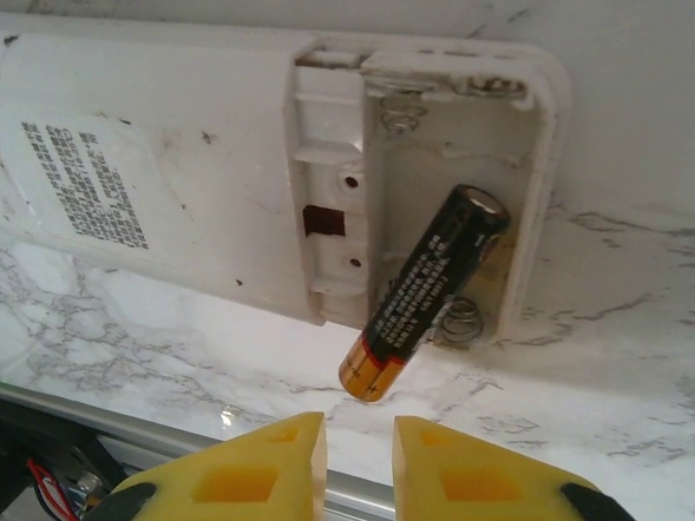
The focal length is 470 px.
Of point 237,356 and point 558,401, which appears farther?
point 237,356

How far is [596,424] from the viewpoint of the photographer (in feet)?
0.320

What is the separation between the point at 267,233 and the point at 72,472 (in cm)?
27.2

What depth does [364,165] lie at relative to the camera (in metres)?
0.066

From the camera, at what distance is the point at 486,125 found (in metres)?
0.070

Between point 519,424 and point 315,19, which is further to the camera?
point 519,424

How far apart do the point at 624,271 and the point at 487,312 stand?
0.025 meters

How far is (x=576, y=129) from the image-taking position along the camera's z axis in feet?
0.217

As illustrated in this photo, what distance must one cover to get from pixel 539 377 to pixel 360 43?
7.4 centimetres

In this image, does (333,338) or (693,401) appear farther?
(333,338)

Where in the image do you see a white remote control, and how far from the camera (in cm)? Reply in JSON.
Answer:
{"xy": [157, 149], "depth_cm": 7.7}

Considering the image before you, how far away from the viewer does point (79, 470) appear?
10.37 inches

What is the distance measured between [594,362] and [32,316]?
0.199m

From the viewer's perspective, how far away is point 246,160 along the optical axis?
0.071 meters

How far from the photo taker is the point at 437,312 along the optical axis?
3.13 inches

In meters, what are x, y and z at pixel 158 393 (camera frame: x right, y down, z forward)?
(-0.073, 0.051, 0.180)

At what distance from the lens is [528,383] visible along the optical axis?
99 millimetres

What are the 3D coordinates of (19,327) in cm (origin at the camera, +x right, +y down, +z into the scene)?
(-13.9, 2.8, 19.7)
